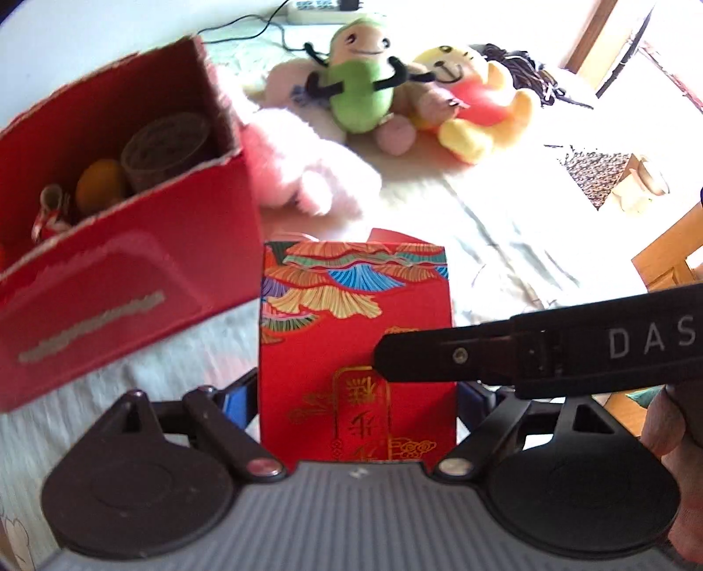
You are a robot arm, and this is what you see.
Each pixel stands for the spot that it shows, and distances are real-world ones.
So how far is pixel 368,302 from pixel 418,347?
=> 1.2in.
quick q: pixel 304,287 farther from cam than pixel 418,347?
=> Yes.
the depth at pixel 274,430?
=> 4.4in.
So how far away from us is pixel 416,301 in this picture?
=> 4.8in.
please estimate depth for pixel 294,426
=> 4.5in.
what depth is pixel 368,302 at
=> 4.8in.
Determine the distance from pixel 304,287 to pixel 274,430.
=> 2.2in.
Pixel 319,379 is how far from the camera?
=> 4.6in.
